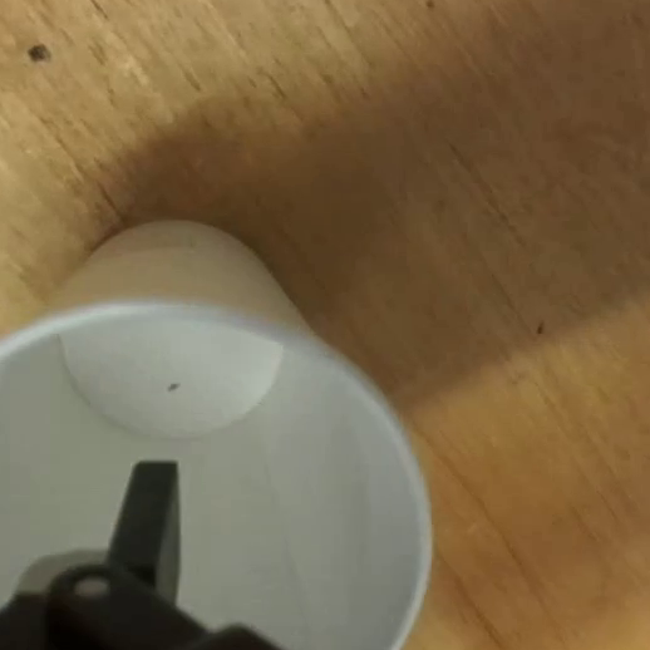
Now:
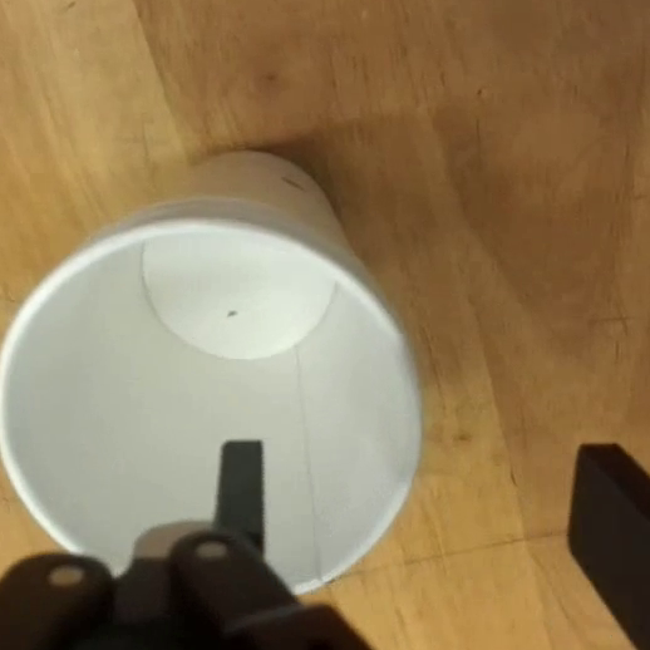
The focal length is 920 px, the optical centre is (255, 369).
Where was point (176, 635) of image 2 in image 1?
on the gripper
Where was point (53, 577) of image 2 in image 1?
on the gripper
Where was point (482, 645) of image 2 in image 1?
out of view
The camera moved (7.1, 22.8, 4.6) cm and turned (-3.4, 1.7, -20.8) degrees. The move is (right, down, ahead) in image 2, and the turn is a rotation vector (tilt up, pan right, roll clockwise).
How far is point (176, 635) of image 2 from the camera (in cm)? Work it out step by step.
Same point in image 1: it moves with the camera, so can't triangulate
Depth by eye: about 11.6 cm
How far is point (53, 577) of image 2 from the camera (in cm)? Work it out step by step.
Same point in image 1: it moves with the camera, so can't triangulate
Depth by eye: about 11.4 cm
